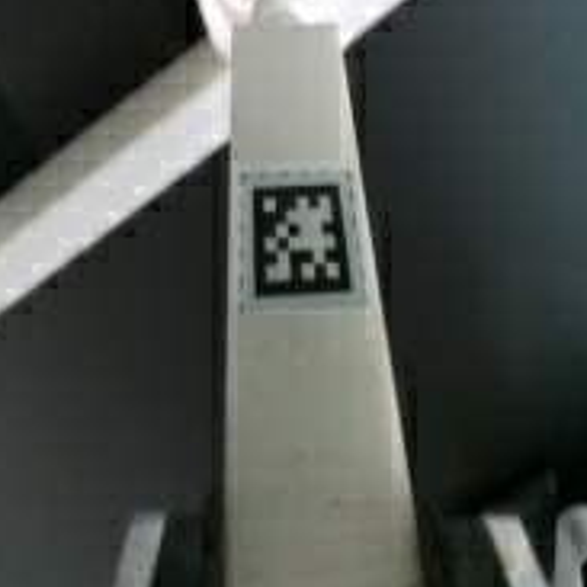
How far from the camera would you say the spot at pixel (x=113, y=56) is in centimetres? 26.2
Work out how far the spot at pixel (x=129, y=418) is from the camera's viewpoint. Report lengths in centimetres. 36.4
What's the distance between the spot at pixel (x=418, y=245) and the spot at pixel (x=27, y=405) in centimetres? 27.4
Distance of the spot at pixel (x=113, y=56) relative to the spot at pixel (x=129, y=418) in centimetres? 15.9
I want to know how far the spot at pixel (x=383, y=238) is from the camera. Report lengths in centimetres. 34.8
Depth of the spot at pixel (x=27, y=405) from the viewer in centimetres? 34.2
The spot at pixel (x=469, y=264) is how far from the camera in centimetres? 37.4
